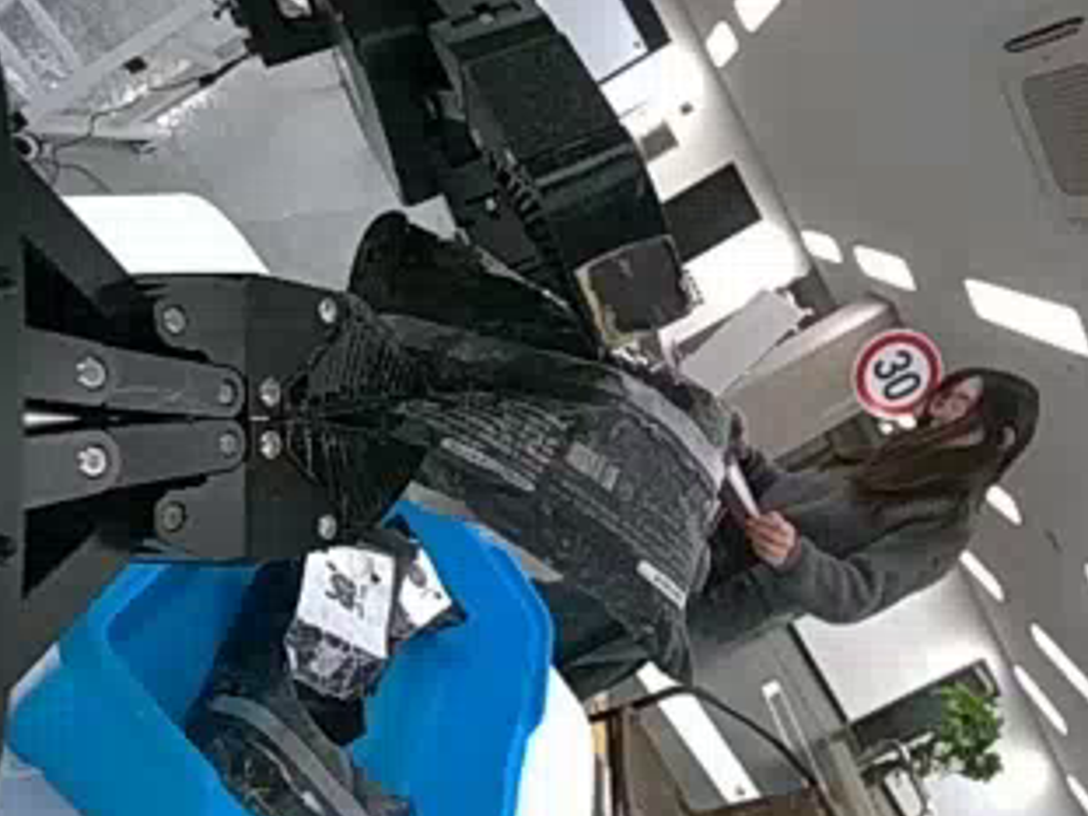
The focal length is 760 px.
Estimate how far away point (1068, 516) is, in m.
5.169
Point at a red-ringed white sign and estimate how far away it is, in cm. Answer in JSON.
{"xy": [897, 369], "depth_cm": 381.3}
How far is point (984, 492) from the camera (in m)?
1.586
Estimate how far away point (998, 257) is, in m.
4.257
